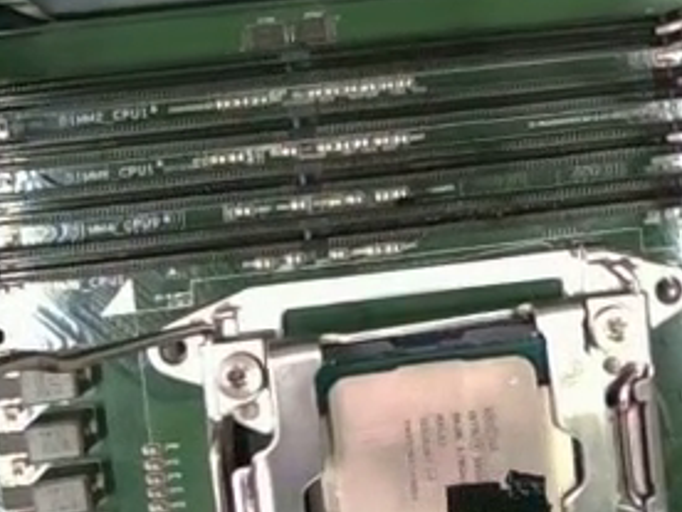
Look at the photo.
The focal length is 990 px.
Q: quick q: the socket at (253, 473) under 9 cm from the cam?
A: Nope
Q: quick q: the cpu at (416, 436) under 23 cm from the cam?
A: Yep
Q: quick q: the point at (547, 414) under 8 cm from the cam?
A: Nope
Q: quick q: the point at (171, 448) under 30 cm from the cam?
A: Yep
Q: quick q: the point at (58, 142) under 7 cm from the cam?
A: Nope
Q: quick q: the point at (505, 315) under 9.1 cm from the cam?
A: Nope
